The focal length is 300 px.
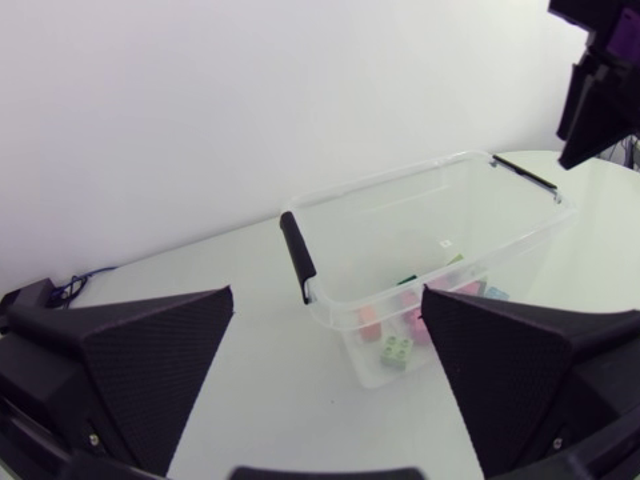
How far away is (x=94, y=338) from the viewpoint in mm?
43

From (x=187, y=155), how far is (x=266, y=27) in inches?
11.81

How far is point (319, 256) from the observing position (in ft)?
1.218

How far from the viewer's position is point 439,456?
229 mm

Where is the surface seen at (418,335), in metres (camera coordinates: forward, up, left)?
(0.291, -0.100, -0.100)

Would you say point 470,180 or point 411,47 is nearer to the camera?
point 470,180

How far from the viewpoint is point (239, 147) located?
581mm

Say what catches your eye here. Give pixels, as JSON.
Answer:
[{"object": "container", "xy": [512, 228]}]

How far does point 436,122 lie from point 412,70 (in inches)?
6.00

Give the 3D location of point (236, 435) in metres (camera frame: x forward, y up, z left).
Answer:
(0.286, -0.226, 0.096)

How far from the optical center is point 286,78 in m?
0.533

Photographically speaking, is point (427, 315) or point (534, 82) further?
point (534, 82)

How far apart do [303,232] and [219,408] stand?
0.800ft

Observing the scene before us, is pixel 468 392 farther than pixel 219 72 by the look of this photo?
No

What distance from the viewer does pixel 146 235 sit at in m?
0.611

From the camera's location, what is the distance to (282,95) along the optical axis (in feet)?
1.803

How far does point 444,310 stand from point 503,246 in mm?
163

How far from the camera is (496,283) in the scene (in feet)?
0.856
